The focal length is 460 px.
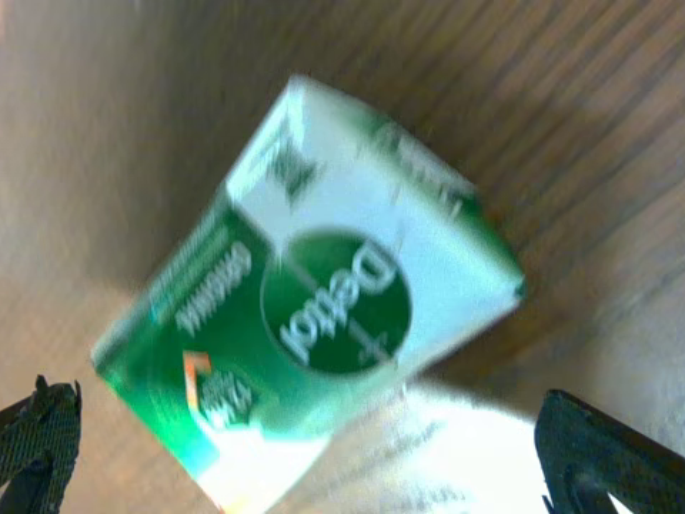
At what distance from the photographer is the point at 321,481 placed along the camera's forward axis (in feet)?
0.417

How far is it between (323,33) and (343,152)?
4.0cm

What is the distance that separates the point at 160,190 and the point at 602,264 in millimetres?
108

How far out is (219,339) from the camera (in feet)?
0.304

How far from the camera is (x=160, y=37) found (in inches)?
4.54

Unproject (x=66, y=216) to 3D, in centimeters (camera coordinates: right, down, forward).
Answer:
(-8.5, -1.3, 13.6)

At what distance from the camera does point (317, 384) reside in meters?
0.090

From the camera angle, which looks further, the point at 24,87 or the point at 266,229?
the point at 24,87

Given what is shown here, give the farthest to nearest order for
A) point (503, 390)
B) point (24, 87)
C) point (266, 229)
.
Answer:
1. point (24, 87)
2. point (503, 390)
3. point (266, 229)

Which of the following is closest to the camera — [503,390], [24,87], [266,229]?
[266,229]

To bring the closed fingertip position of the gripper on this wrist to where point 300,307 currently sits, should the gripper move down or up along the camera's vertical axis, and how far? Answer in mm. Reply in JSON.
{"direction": "up", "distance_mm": 25}

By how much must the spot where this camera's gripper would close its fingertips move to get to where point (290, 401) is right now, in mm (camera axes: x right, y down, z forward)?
(-3, -6, -3)

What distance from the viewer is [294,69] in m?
0.107

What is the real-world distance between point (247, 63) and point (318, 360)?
0.237 feet

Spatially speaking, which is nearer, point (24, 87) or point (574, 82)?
point (574, 82)

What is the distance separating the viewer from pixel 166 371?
0.099 metres

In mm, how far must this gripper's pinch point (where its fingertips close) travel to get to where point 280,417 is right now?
5

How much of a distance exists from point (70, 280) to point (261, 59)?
9.2 cm

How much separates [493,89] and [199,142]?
7.1cm

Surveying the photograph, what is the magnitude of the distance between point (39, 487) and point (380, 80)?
0.345ft

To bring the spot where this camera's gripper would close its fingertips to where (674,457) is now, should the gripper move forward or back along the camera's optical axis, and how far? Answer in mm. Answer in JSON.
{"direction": "back", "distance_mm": 24}

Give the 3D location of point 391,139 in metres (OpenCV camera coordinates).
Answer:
(0.009, -0.021, 0.085)

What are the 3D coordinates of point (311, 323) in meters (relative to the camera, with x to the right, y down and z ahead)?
(-0.006, 0.012, 0.087)

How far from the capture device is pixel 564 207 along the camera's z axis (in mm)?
97

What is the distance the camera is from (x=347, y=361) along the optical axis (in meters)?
0.088

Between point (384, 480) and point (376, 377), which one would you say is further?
point (384, 480)

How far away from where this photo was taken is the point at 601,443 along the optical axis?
0.258 feet
